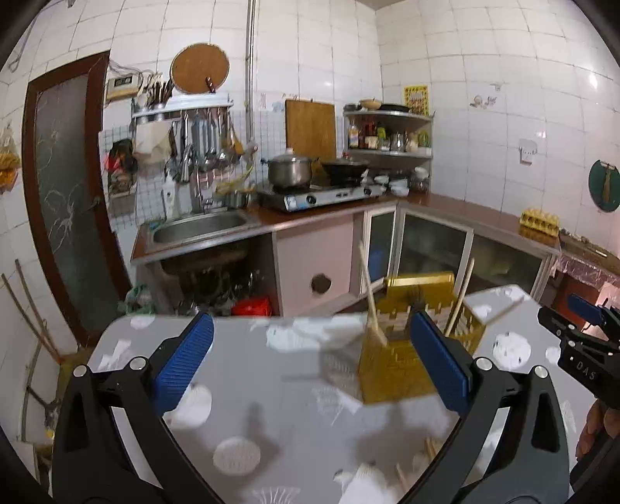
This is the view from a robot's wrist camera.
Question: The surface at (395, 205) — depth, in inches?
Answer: 59.0 inches

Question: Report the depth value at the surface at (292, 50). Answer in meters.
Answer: 1.301 meters

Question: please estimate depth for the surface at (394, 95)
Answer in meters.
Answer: 1.803 meters

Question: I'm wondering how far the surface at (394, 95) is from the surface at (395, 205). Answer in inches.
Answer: 47.0 inches

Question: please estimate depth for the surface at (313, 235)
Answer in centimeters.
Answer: 123.7 centimeters

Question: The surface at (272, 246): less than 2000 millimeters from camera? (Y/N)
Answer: Y

